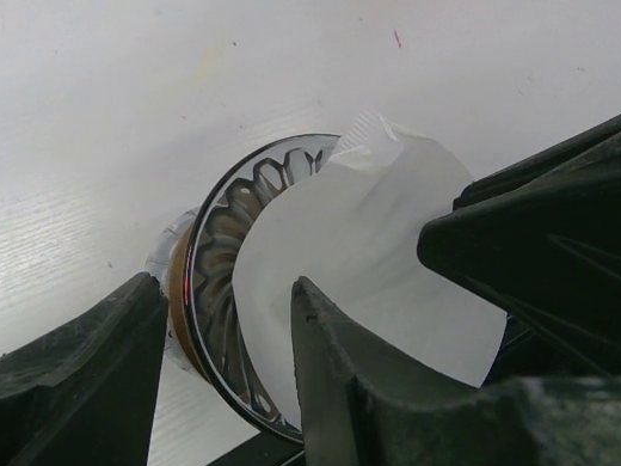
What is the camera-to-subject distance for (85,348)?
85mm

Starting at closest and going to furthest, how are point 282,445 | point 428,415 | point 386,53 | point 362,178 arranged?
point 428,415 → point 362,178 → point 282,445 → point 386,53

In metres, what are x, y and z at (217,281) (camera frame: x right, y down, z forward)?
(-0.030, 0.015, 0.162)

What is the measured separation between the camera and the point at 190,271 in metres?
0.158

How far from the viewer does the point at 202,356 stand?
0.154 m

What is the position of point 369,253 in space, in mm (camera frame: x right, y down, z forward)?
(17, 6, 162)

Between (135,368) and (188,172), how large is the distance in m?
0.241

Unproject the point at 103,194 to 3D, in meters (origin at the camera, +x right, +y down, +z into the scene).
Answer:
(-0.129, -0.024, 0.308)

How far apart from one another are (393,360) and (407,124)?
13.74 inches

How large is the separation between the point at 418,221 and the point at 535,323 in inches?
1.92

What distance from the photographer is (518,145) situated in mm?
463

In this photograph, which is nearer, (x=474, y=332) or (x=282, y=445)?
(x=474, y=332)

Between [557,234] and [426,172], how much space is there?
5.8 centimetres

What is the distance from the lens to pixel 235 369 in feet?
0.515

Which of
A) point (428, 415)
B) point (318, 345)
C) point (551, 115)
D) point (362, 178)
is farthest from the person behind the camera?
point (551, 115)

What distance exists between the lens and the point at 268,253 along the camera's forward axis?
0.154m

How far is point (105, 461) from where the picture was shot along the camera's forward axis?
0.280 feet

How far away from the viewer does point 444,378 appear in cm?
8.2

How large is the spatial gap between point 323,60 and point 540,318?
0.999 feet

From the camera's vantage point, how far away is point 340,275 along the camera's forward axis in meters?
0.160

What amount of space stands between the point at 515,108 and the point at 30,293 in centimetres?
40.9

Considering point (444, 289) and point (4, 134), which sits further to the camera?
point (4, 134)

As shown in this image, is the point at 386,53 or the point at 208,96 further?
the point at 386,53
